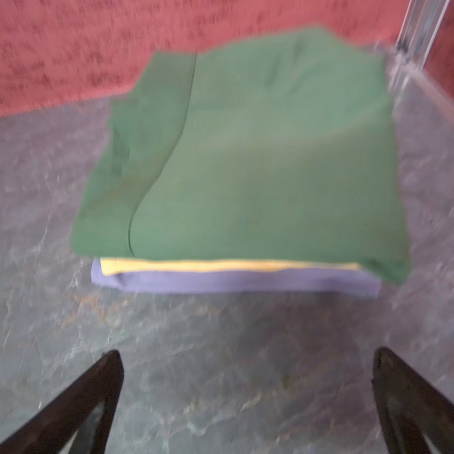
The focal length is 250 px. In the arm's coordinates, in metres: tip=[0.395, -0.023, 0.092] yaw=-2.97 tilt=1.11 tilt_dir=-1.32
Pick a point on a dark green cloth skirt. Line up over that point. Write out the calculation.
Dark green cloth skirt: pixel (257, 164)
Going straight down, the gripper lands at: (263, 390)
Offset right in the image ≈ 0.007 m, ignoring height (the point only appears left of the landing spot because of the viewpoint)
Offset up in the image ≈ 0.106 m
Image right, in the arm's axes = (cos(yaw), sin(yaw)) = (cos(-2.97), sin(-2.97)) = (-0.985, -0.171)
Image up, in the arm's axes = (-sin(yaw), cos(yaw)) = (0.171, -0.985)
Move = offset right × image right + offset up × image up = 0.007 × (-0.985, -0.171) + 0.106 × (0.171, -0.985) = (0.011, -0.106) m
Target = tip + move = (0.395, -0.023) + (0.011, -0.106) = (0.406, -0.129) m
Distance to move = √(0.011² + (-0.106)²) = 0.107 m
Lined up already (within 0.02 m)? 0.107 ≥ 0.02, so no
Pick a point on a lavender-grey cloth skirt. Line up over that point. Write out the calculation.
Lavender-grey cloth skirt: pixel (238, 282)
Going straight down, the gripper lands at: (263, 390)
Offset right in the image ≈ -0.014 m
Offset up in the image ≈ 0.061 m
Image right, in the arm's axes = (cos(yaw), sin(yaw)) = (cos(-2.97), sin(-2.97)) = (-0.985, -0.171)
Image up, in the arm's axes = (-sin(yaw), cos(yaw)) = (0.171, -0.985)
Move = offset right × image right + offset up × image up = -0.014 × (-0.985, -0.171) + 0.061 × (0.171, -0.985) = (0.024, -0.058) m
Target = tip + move = (0.395, -0.023) + (0.024, -0.058) = (0.419, -0.081) m
Distance to move = √(0.024² + (-0.058)²) = 0.063 m
Lined up already (within 0.02 m)? 0.063 ≥ 0.02, so no
